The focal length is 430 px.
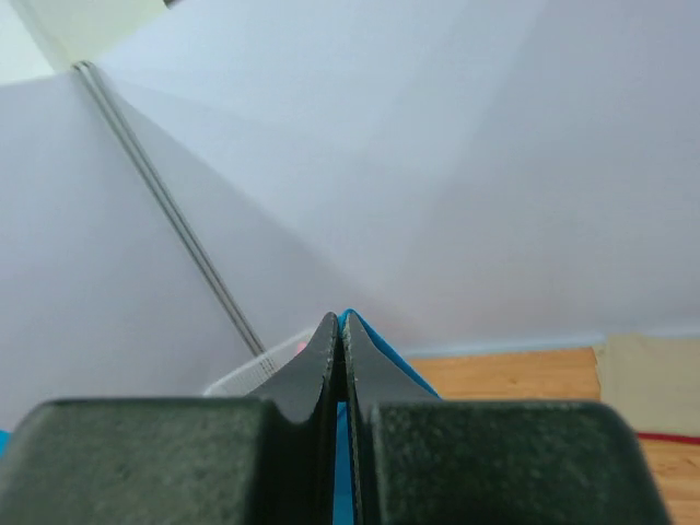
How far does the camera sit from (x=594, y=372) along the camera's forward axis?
0.82 m

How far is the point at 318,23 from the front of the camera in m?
0.77

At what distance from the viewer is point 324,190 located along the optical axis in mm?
947

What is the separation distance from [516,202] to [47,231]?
0.95 metres

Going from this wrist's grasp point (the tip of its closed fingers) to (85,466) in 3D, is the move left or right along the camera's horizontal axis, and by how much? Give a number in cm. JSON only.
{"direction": "left", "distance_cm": 1.8}

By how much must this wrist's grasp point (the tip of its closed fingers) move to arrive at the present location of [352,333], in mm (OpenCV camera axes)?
(3, -1, -33)

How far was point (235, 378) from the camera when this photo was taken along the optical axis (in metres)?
1.16

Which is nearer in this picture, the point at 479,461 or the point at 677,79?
the point at 479,461

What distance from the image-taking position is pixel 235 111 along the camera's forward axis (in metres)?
0.92

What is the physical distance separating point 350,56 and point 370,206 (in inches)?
11.87

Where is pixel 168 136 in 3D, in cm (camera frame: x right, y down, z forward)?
(-42.5, -30.0, 101.5)

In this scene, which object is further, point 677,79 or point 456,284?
point 456,284

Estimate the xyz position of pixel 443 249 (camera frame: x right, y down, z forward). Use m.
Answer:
(0.213, -0.023, 0.919)

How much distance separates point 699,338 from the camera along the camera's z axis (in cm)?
75.1

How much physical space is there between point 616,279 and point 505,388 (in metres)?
0.31

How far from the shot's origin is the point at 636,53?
24.80 inches

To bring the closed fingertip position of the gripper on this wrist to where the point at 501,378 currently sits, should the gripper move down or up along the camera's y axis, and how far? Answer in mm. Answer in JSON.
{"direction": "down", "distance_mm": 233}

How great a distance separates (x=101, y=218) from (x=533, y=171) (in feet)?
3.06

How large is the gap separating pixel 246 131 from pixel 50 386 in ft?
2.15

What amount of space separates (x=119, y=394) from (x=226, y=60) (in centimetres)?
75.7

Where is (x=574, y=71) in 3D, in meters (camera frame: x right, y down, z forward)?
(0.367, -0.302, 0.669)

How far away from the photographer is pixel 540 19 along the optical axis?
650mm

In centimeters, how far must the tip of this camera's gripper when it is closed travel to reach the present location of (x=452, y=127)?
71.5

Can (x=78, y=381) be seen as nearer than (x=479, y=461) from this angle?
No

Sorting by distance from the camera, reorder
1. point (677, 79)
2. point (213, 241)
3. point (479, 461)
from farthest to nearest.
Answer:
point (213, 241) > point (677, 79) > point (479, 461)

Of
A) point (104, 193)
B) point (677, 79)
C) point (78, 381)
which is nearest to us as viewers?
point (677, 79)

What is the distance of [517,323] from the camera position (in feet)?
3.11
